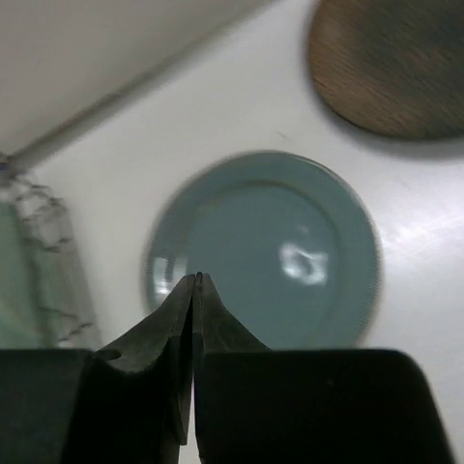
1. Which direction, right or left, would a robot push the pale mint green flower-painted plate at (269, 222) to get it to the round speckled brown plate at (421, 68)?
Right
2. Which way does the round speckled brown plate at (421, 68) have to go in the picture to reach the pale mint green flower-painted plate at (269, 222)? Up or down?
Down
3. Moving the gripper 10 centimetres ahead, are its fingertips left short of the pale mint green flower-painted plate at (269, 222)? Yes or no?
Yes
